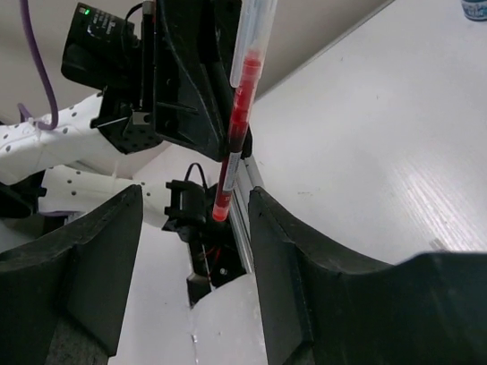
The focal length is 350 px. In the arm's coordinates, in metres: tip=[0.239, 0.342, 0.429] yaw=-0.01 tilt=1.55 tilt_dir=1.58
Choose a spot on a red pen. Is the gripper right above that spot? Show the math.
Red pen: at (259, 7)
Spot straight below the gripper: (425, 339)
Gap right in the picture ≈ 0.053 m (as if seen from straight overhead; perspective puts the point's pixel left of the landing spot)
Gap up in the picture ≈ 0.056 m
Picture right, in the arm's axes = (cos(yaw), sin(yaw)) = (cos(-0.01), sin(-0.01)) = (1.000, -0.010)
Picture up, in the arm's axes = (-sin(yaw), cos(yaw)) = (0.010, 1.000)
Move = gap right · picture right + gap up · picture up = 0.053 · (1.000, -0.010) + 0.056 · (0.010, 1.000) = (0.054, 0.055) m
Target = tip + move = (0.239, 0.342) + (0.054, 0.055) = (0.293, 0.397) m
Distance to move = √(0.054² + 0.055²) = 0.077 m
Lined up (within 0.02 m)? 0.077 ≥ 0.02, so no
